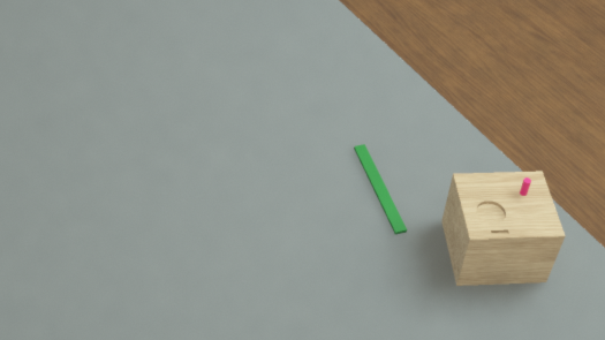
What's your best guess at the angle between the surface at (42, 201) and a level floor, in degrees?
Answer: 0 deg
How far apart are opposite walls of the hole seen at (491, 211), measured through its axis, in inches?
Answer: 1 inch
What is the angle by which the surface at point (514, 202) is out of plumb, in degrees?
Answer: 90 deg
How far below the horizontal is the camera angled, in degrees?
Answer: 47 deg
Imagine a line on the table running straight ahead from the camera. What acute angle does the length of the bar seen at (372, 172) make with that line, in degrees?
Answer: 19 deg
